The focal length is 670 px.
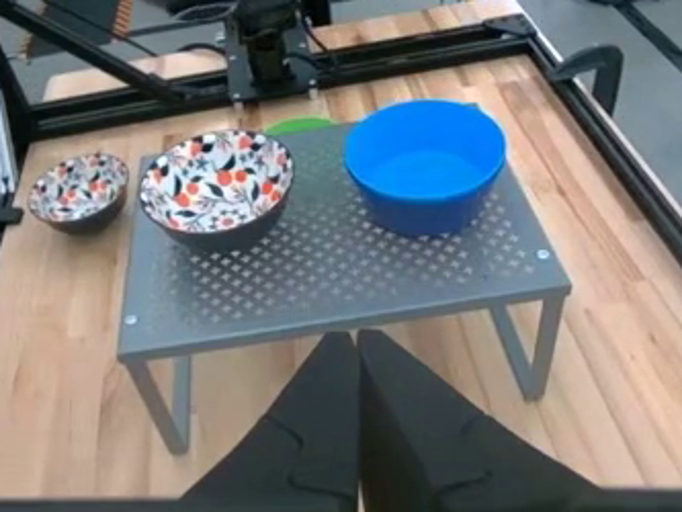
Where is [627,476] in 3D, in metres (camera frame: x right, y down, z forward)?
(0.219, 0.169, 0.529)

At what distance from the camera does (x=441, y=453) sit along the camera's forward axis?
0.068 m

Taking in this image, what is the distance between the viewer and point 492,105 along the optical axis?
34.68 inches

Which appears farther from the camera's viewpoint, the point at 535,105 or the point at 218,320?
the point at 535,105

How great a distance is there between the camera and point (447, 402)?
0.080m

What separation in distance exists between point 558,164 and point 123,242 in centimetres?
51.1

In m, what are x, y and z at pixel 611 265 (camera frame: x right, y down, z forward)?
(0.265, 0.009, 0.677)

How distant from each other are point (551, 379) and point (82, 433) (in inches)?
16.48

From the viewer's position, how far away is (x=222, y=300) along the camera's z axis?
1.584 ft

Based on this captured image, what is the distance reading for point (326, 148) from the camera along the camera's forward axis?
59.6 centimetres

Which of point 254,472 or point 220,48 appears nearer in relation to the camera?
point 254,472

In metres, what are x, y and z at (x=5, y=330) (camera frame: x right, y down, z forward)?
(-0.353, 0.079, 0.672)

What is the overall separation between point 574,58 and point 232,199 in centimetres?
56.1

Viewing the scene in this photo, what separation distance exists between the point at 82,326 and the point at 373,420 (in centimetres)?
64.5

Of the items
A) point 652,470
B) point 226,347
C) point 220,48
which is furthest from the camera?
point 220,48

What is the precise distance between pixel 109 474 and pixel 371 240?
300mm

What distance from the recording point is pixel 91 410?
60.0cm

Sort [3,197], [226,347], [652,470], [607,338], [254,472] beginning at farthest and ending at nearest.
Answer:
[3,197] > [607,338] > [652,470] > [226,347] > [254,472]

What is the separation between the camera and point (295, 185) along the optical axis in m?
0.563

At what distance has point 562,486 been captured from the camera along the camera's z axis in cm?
6.3

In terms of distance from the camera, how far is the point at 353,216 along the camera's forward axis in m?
0.531

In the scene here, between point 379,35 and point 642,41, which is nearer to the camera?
point 379,35

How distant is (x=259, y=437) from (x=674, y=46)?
9.151 ft
